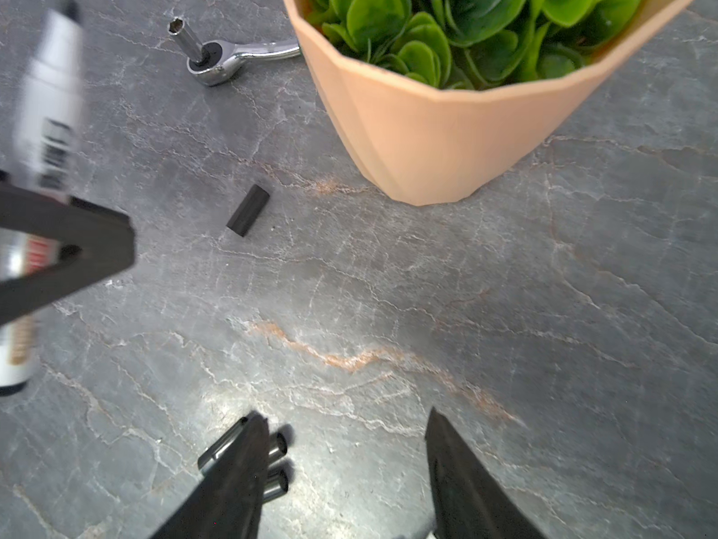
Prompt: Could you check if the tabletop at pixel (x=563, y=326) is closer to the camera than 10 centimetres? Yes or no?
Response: no

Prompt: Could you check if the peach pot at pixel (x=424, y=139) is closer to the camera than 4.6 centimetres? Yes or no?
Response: no

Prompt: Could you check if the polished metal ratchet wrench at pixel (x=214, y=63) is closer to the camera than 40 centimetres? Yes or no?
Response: yes

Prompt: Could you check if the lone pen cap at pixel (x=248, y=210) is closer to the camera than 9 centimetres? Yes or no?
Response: no

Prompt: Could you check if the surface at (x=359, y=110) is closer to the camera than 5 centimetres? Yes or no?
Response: no

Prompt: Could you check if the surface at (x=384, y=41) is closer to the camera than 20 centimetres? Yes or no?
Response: yes

